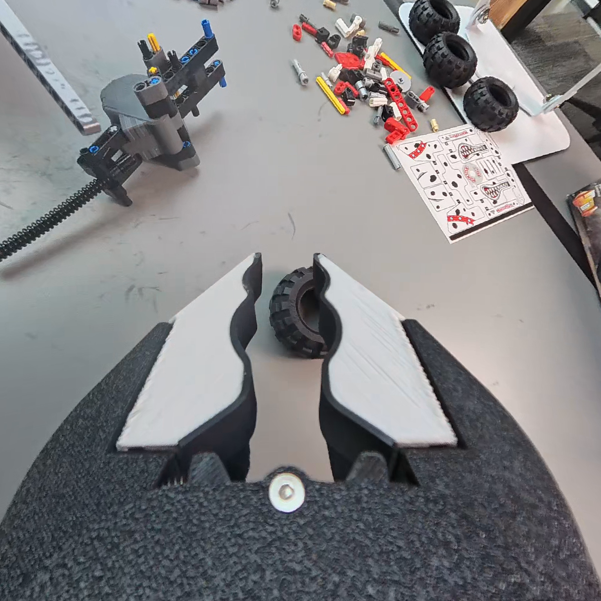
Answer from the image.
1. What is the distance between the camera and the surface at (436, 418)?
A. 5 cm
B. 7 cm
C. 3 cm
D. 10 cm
B
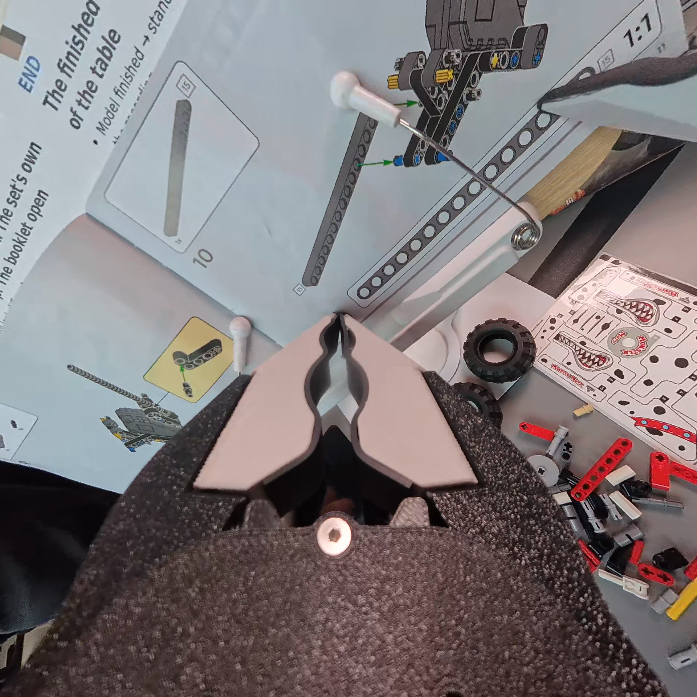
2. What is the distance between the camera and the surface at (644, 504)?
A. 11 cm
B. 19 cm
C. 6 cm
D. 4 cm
B
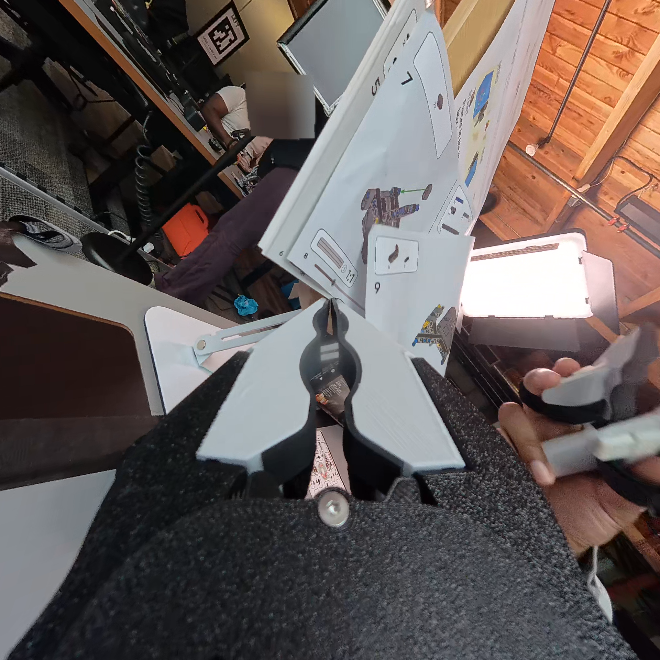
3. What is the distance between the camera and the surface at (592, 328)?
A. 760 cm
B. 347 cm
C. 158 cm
B
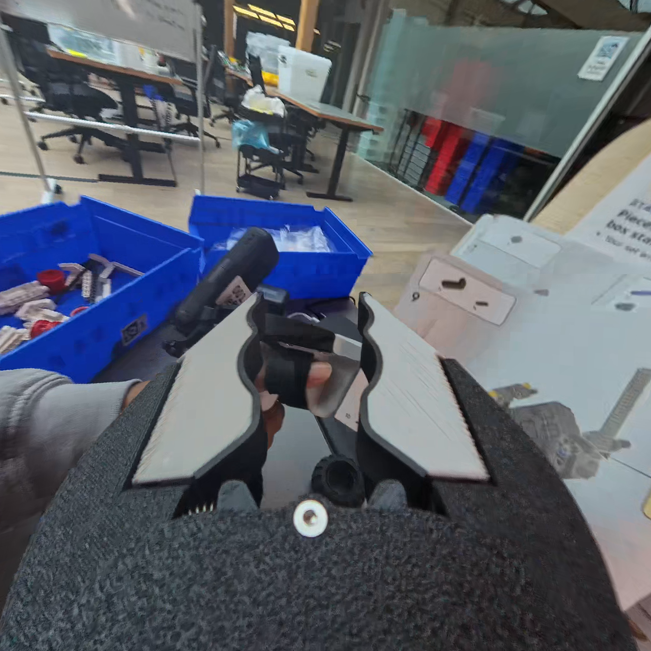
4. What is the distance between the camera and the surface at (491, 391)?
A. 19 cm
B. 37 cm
A
